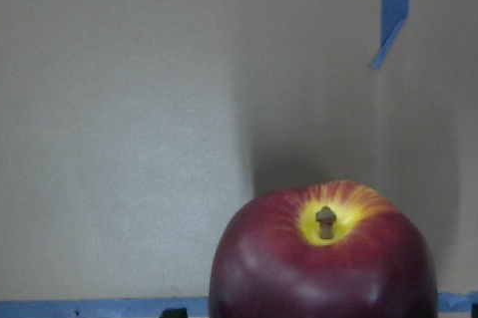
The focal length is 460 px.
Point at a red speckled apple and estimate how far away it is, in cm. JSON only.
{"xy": [322, 298], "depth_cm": 13.1}
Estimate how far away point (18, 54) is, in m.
0.18
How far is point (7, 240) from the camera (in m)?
0.20
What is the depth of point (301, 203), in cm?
15.6
